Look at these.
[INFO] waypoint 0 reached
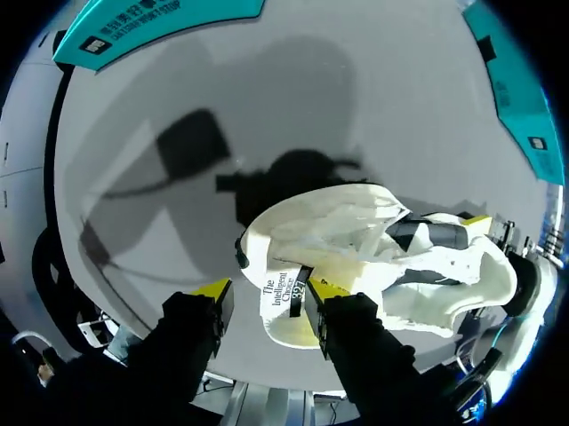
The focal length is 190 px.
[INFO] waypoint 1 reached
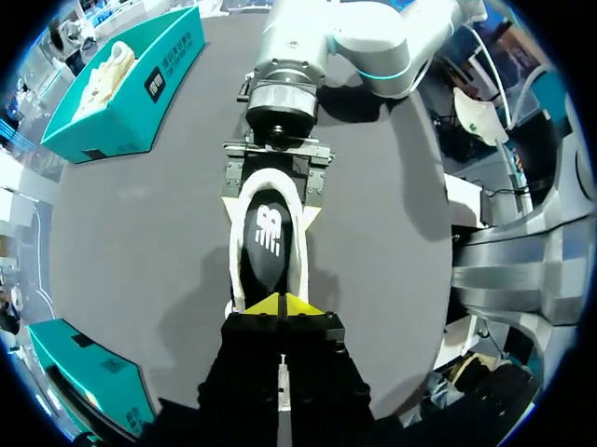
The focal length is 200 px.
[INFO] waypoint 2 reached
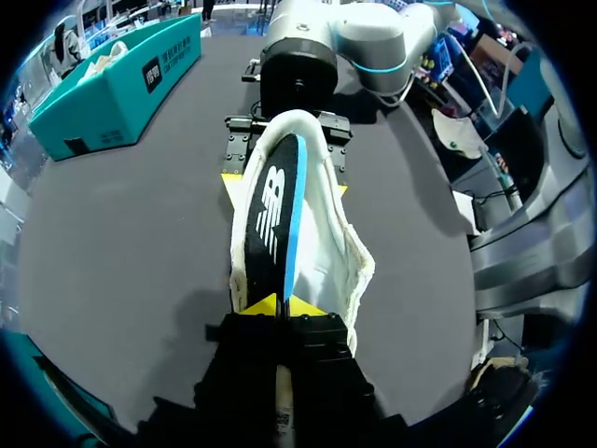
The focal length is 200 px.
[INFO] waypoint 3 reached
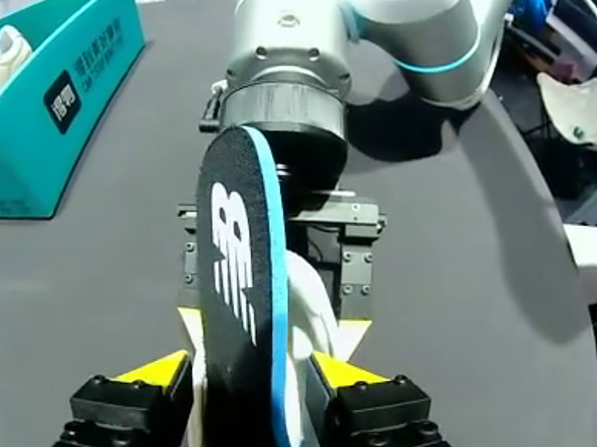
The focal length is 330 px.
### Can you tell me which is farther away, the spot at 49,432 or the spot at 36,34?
The spot at 36,34.

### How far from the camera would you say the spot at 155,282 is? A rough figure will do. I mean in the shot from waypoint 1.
244 mm.

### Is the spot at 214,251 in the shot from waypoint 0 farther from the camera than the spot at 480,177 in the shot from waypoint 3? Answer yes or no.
No.

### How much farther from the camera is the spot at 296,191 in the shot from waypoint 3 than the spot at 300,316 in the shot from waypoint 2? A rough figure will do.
105 mm.

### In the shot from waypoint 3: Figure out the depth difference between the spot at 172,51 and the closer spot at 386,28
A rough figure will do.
235 mm.

